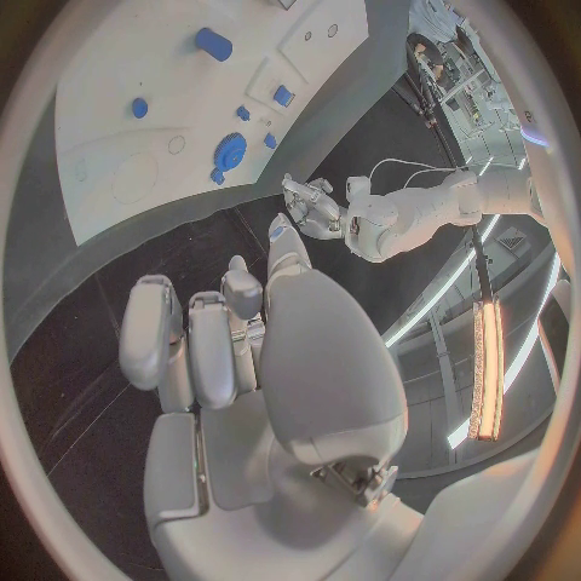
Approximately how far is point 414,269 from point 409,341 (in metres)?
1.950

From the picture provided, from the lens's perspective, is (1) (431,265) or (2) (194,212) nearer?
(2) (194,212)

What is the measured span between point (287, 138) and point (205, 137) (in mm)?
228

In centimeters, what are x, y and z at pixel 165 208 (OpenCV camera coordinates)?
(-19.8, -10.8, 21.5)

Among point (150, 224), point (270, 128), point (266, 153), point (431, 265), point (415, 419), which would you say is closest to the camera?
point (150, 224)

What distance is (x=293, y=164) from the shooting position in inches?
18.90

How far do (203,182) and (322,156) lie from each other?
1.871ft

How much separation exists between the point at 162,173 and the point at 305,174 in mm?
630

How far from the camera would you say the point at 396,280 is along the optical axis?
1.017 meters

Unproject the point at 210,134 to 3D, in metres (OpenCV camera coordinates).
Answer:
(-0.106, -0.176, 0.177)

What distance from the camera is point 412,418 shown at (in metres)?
1.923

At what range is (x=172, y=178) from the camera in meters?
0.183

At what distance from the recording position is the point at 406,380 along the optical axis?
7.147 ft

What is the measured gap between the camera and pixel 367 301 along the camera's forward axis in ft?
3.596

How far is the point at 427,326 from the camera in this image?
2.217 m

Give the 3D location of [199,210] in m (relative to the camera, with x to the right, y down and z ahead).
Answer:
(-0.181, -0.136, 0.303)

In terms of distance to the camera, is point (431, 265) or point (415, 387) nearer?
point (431, 265)

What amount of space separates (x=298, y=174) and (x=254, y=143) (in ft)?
1.245

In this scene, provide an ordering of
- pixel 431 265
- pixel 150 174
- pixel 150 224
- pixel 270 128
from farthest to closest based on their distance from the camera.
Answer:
pixel 431 265, pixel 270 128, pixel 150 224, pixel 150 174

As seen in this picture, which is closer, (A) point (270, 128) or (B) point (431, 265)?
(A) point (270, 128)

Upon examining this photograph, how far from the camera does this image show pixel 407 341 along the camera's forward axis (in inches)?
89.96

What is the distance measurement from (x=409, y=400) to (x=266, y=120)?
3353 mm

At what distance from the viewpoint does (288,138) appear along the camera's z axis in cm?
33.2
